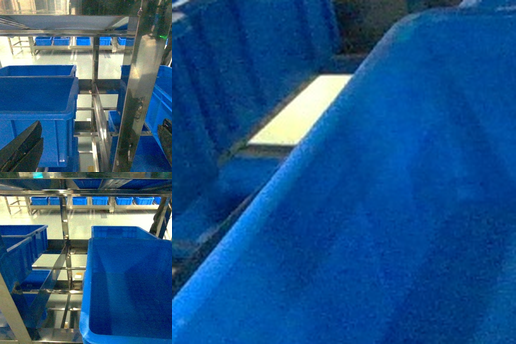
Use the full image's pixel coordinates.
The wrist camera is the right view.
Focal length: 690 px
closer to viewer the surface at (434,60) vs the large dark-blue crate at (291,298)	large dark-blue crate at (291,298)
closer to viewer the surface at (439,181) vs the surface at (382,52)	surface at (382,52)
closer to viewer the surface at (210,142) vs the surface at (312,217)	surface at (312,217)
the surface at (434,60)–the surface at (439,181) distance (m)	0.090
the surface at (317,146) observed depth (m)	0.387
distance from camera to the surface at (341,153) (m)	0.407
